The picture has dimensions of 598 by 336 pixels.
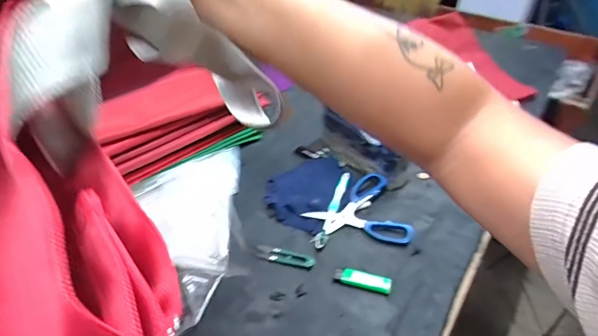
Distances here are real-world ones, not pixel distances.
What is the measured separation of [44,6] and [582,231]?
0.251m

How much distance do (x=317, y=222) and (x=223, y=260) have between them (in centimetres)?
16.6

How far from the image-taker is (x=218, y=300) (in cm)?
53.0

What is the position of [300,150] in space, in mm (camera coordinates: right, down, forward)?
(2, -36, 770)

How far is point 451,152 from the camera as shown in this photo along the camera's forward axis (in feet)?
0.808

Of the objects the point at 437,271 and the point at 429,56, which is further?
the point at 437,271

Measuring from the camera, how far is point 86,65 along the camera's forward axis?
14.6cm

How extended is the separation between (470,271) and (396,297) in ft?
0.357

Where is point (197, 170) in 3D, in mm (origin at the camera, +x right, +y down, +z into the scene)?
(-195, 4, 714)

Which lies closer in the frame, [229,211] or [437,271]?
[437,271]

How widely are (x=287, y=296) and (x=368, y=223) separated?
178 mm

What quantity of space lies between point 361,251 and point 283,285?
0.134 meters

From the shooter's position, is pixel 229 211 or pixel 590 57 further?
pixel 590 57

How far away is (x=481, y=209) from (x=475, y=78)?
87mm

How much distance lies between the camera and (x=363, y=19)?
0.247 meters

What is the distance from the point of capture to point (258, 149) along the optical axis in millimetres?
779

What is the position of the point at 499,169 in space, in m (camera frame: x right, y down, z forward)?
(0.118, 0.001, 0.219)

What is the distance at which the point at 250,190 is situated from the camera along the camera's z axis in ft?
2.251

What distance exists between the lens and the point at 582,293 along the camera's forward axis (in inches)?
7.37

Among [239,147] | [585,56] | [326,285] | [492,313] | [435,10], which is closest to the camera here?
[326,285]

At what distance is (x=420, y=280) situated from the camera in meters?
0.552

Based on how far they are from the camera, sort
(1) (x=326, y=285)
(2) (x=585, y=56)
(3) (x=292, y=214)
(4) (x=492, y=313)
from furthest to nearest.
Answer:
1. (2) (x=585, y=56)
2. (4) (x=492, y=313)
3. (3) (x=292, y=214)
4. (1) (x=326, y=285)

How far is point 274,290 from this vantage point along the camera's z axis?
21.31 inches
